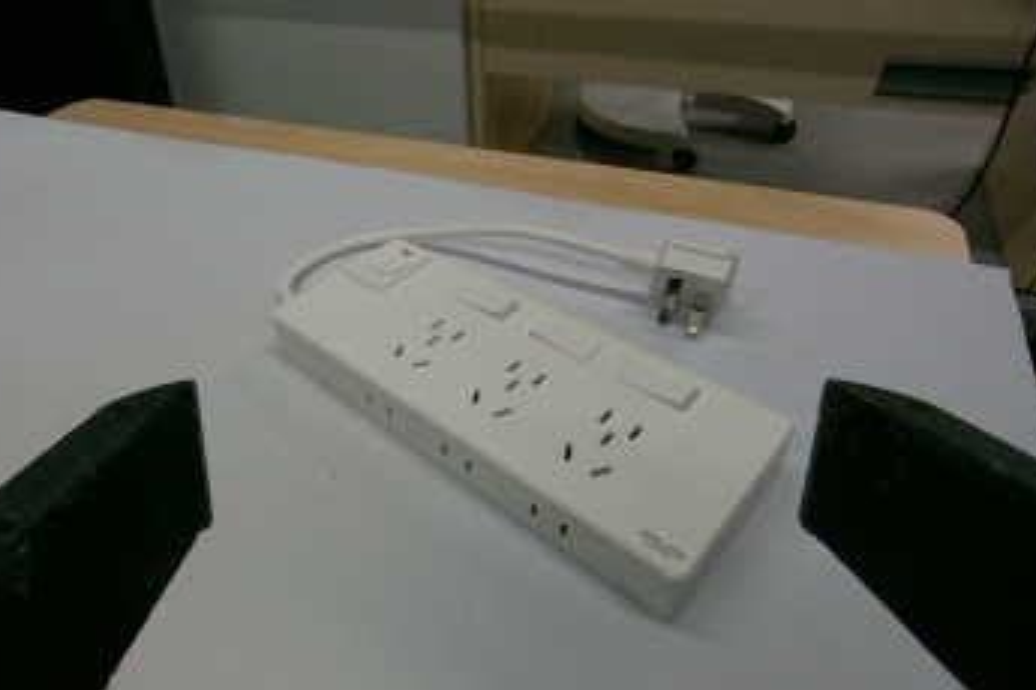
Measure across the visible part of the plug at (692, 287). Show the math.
Real size: about 3.4 cm
Opposite edges: (653, 276), (725, 297)
Apparent size = sqrt((725 - 653)^2 + (297 - 276)^2) = 75 px
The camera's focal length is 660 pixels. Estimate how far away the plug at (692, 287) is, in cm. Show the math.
Depth = focal length * real size / apparent size = 660 * 3.4 / 75 = 29.9 cm
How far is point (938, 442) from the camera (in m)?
0.07
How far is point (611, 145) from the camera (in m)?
1.84
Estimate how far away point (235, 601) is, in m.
0.22
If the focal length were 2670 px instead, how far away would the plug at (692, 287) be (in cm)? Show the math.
Depth = focal length * real size / apparent size = 2670 * 3.4 / 75 = 121.0 cm
